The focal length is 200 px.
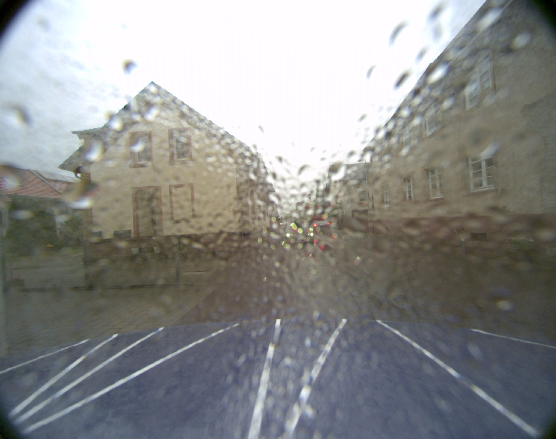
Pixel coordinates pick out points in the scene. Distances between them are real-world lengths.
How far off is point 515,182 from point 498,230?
1450 millimetres

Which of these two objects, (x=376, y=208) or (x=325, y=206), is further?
(x=325, y=206)

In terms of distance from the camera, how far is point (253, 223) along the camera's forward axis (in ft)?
39.5

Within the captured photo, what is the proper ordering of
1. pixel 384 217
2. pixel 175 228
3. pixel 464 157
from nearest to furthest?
pixel 464 157
pixel 175 228
pixel 384 217

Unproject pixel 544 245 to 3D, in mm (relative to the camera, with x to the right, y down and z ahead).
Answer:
(6646, 585, 4898)

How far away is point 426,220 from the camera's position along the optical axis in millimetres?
9368

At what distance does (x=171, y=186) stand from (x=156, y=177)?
3.19 ft

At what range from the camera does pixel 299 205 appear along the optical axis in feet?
259

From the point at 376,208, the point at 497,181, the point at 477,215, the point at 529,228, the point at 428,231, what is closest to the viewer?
the point at 529,228

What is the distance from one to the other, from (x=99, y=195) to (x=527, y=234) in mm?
17472

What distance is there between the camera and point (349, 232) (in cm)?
2041

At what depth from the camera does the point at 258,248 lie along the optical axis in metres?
12.4

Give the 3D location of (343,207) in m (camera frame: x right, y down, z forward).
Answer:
(8.82, -1.98, 26.88)

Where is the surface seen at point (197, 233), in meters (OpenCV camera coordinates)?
(-4.36, 0.66, 10.37)

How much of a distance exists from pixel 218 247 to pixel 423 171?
35.6 feet

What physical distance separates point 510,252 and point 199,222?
1167cm

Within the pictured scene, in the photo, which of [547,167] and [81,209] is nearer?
[547,167]

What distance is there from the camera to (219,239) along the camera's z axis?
33.8 ft

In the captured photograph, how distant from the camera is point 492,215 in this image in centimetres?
620

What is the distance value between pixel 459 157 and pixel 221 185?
33.7 ft

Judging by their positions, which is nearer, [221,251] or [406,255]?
[406,255]

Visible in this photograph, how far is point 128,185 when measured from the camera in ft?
34.9

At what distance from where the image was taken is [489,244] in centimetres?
630
